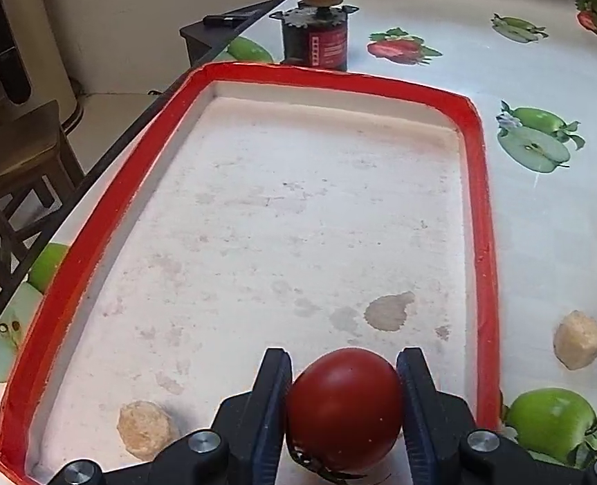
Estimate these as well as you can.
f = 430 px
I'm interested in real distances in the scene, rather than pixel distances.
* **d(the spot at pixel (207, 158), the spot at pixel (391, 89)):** 138 mm.
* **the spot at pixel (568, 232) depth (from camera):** 232 mm.
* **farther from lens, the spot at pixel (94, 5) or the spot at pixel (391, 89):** The spot at pixel (94, 5).
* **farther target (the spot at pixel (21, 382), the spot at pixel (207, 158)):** The spot at pixel (207, 158).
